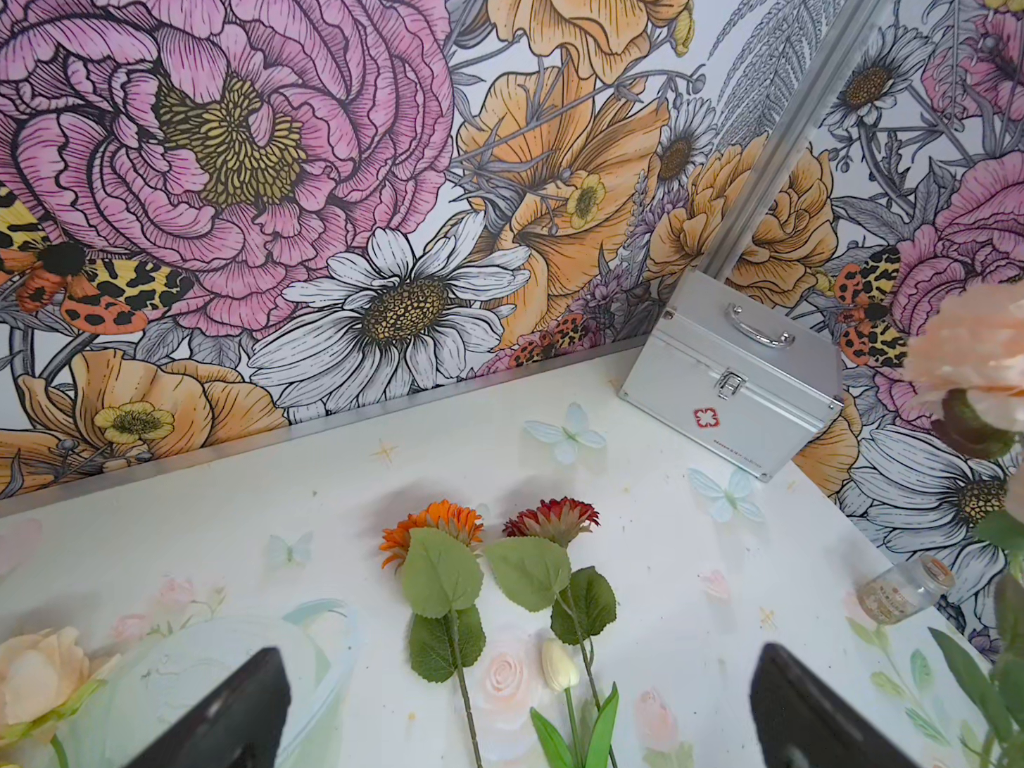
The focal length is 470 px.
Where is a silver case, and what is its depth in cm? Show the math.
Pixel: (748, 395)
Endpoints: (654, 329), (827, 426)
Span in pixels = sqrt((827 - 654)^2 + (426 - 329)^2) = 198 px
True span ≈ 25.4 cm
Distance = focal length * true span / span in pixels = 470 * 25.4 / 198 = 60.3 cm
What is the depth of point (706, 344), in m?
0.642
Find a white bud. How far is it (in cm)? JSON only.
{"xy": [561, 671], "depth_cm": 43.3}
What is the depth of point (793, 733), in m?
0.083
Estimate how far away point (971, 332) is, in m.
0.180
